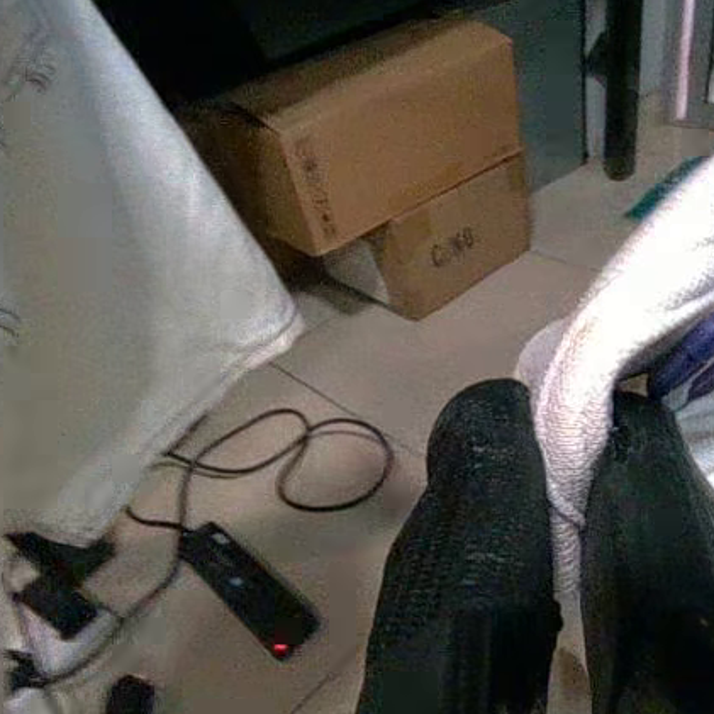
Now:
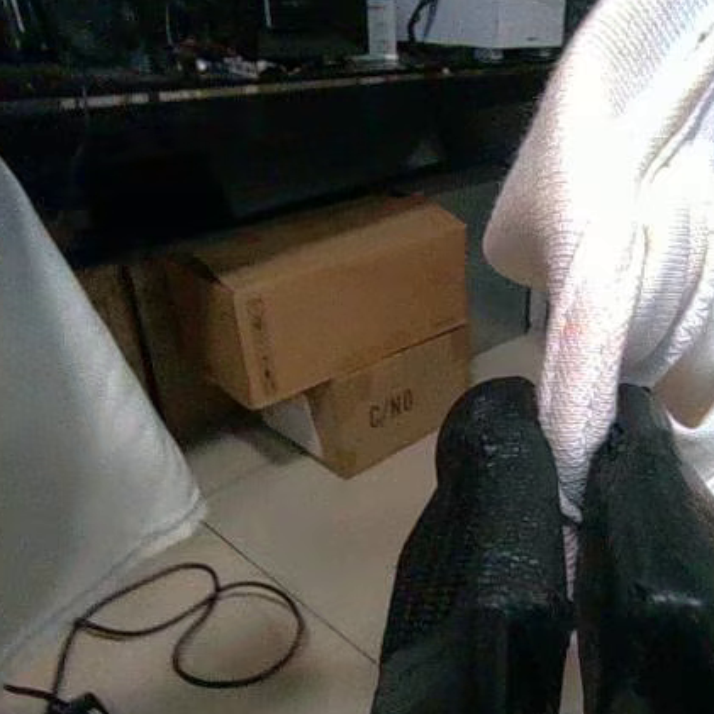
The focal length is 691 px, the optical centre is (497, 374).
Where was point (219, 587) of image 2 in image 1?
[310, 427]
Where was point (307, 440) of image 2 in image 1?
[373, 285]
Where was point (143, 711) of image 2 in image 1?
[259, 534]
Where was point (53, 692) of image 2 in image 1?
[180, 523]
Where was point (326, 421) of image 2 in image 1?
[389, 264]
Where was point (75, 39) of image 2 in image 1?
out of view
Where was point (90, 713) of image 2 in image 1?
[215, 537]
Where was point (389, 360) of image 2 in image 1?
[445, 195]
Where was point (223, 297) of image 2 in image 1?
[270, 141]
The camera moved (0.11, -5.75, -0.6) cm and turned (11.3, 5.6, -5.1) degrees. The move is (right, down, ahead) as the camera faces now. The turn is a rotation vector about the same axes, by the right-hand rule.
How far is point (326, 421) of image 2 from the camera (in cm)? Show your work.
In image 1: (389, 264)
Lens distortion: small
Corrected for the turn = (389, 264) rotated by (-11.3, -5.6, 5.1) degrees = (325, 388)
Parallax in y = 388 - 421 = -33 px
Pixels from centre = 388 - 374 = 14 px
Depth = (focal length · move down - pixels from centre · move ahead) / parallax = (691 · (-5.75) - 14 · (-0.6)) / (-33) = (-3973.25 - (-8.4)) / (-33) = -3964.85 / (-33) = 120.1 cm
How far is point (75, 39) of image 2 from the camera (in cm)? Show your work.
In image 1: out of view, so can't triangulate
Estimated depth ≈ 88.7 cm
